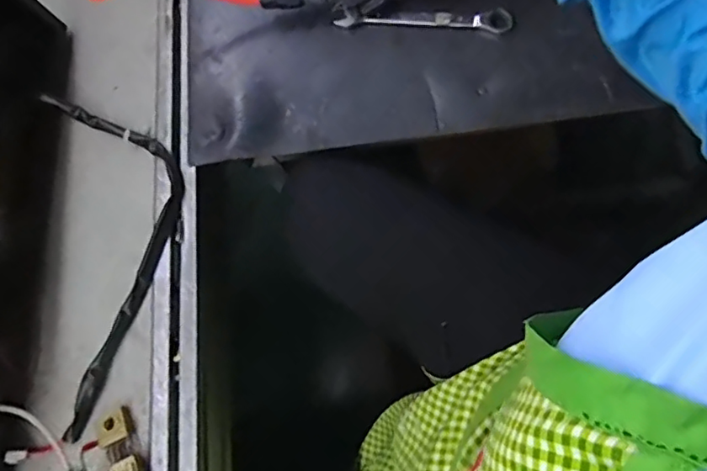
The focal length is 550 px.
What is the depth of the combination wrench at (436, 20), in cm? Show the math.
Edges: (333, 21), (514, 20)
Actual size across the line of sight ~ 17.6 cm
Size in pixels = sqrt((514 - 333)**2 + (21 - 20)**2) = 181 px
Distance from the camera = focal length * actual size / size in pixels = 550 * 17.6 / 181 = 53.5 cm
